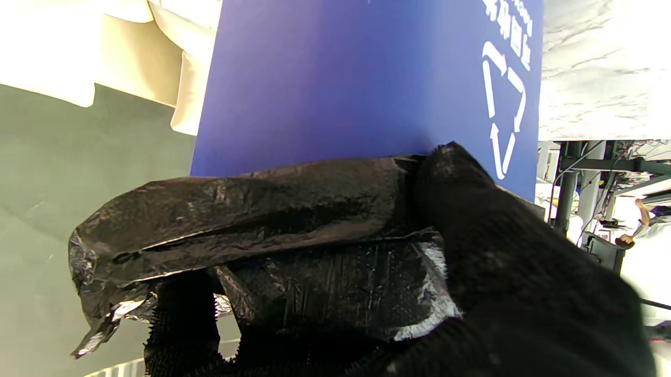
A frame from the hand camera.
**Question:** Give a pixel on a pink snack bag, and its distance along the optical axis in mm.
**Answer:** I don't see a pink snack bag.

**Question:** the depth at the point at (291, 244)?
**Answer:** 85 millimeters.

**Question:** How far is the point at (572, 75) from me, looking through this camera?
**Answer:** 406 millimeters.

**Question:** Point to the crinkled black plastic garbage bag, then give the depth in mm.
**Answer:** (262, 209), 84 millimeters

